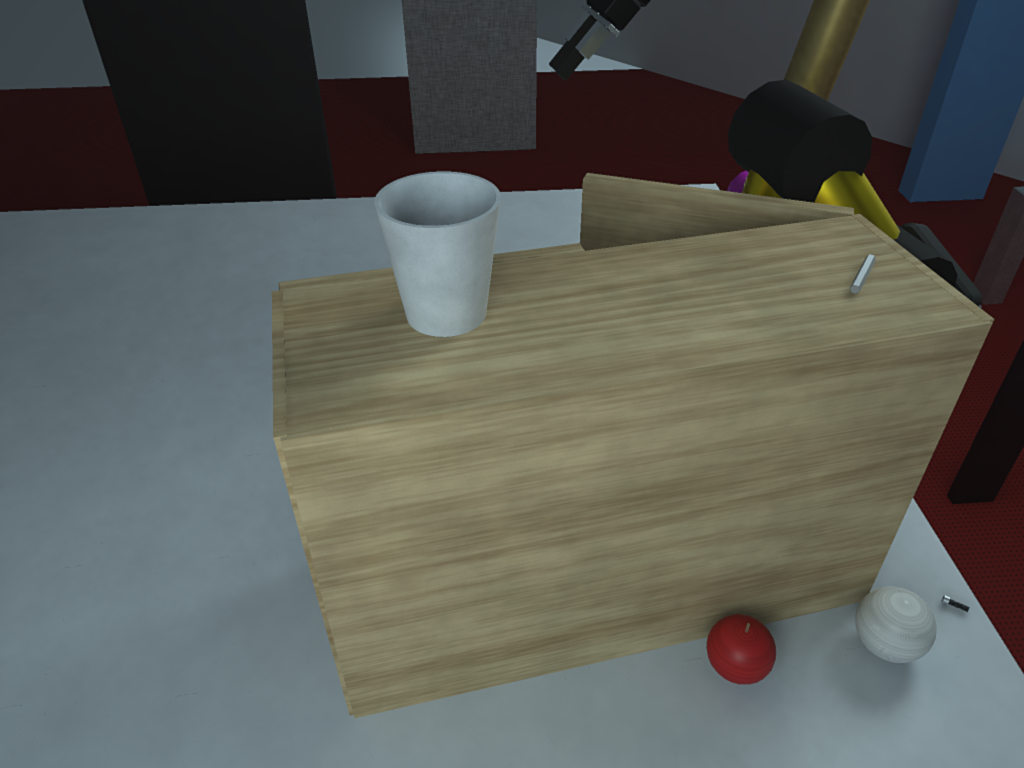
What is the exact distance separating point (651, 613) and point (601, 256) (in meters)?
0.316

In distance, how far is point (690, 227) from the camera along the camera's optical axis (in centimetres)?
75.6

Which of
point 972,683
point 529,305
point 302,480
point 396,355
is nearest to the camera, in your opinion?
point 302,480

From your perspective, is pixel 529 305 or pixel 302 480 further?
pixel 529 305

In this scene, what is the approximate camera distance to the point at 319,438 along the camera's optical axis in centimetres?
48.3

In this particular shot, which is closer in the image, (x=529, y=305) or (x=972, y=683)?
(x=529, y=305)

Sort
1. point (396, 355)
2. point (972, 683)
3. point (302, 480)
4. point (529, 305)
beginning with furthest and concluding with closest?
point (972, 683) > point (529, 305) > point (396, 355) > point (302, 480)

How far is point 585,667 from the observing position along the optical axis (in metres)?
0.722

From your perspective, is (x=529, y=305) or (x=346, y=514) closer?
(x=346, y=514)

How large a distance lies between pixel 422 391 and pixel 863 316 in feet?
1.068

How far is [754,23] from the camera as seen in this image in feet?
13.971

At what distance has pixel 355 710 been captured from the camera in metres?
0.679

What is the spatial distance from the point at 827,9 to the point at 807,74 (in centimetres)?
7.5

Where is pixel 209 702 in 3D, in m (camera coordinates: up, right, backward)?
(-0.283, -0.269, -0.699)

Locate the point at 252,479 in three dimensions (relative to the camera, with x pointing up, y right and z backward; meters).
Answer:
(-0.111, -0.301, -0.912)

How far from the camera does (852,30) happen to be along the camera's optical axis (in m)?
0.942

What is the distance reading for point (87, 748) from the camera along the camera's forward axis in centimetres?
66.8

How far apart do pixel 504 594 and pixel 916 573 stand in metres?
0.453

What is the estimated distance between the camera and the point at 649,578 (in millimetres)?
662

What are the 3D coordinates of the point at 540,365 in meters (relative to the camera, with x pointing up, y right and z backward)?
(0.013, 0.019, -0.532)

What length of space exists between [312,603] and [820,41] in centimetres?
86.9

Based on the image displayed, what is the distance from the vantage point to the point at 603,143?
401.7 centimetres

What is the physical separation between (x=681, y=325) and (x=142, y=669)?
1.892ft
